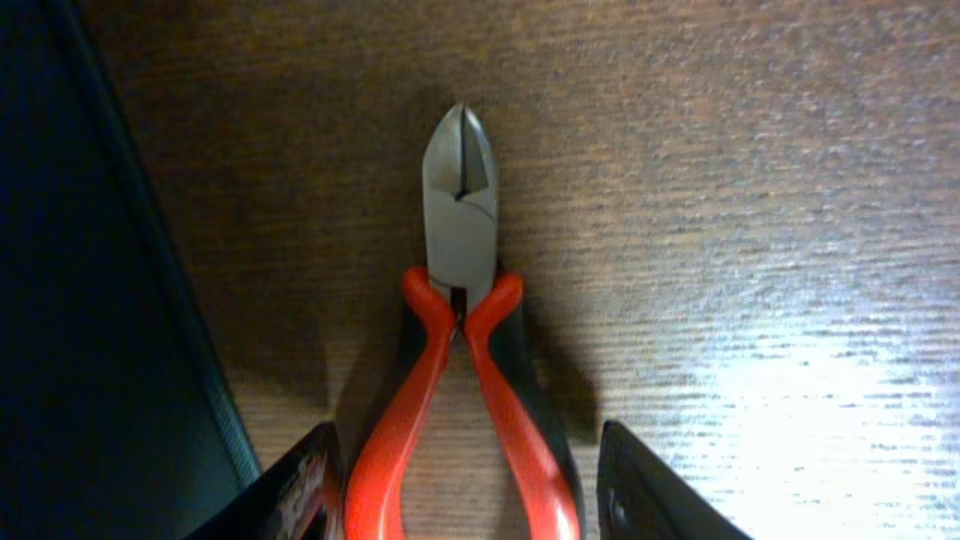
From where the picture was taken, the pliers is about 9.2 cm away.
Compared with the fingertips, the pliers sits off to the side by 0.3 cm to the left.
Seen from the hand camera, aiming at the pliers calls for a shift up.
